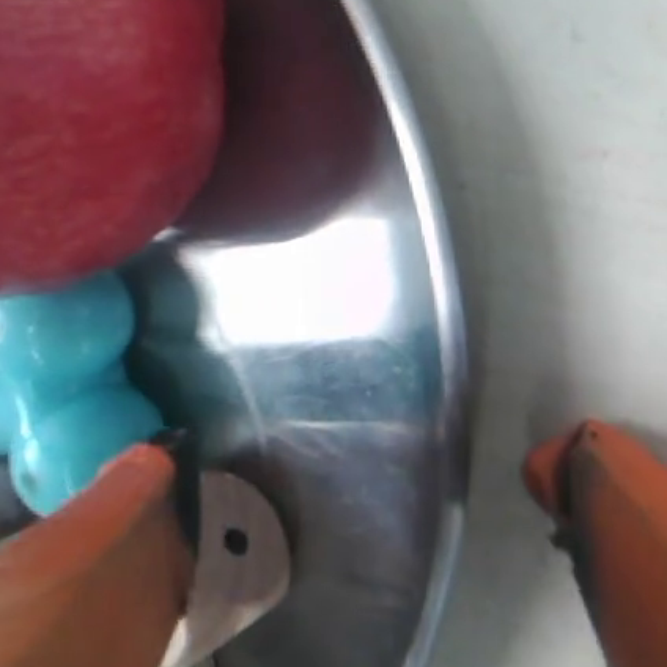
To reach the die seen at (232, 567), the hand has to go left.
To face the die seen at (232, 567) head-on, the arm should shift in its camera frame down.
